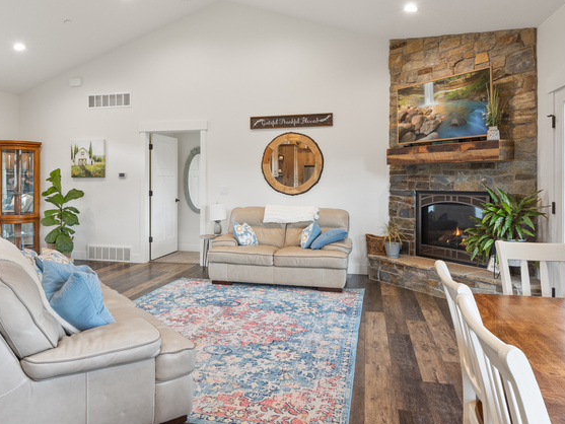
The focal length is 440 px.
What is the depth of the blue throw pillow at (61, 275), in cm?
233.8
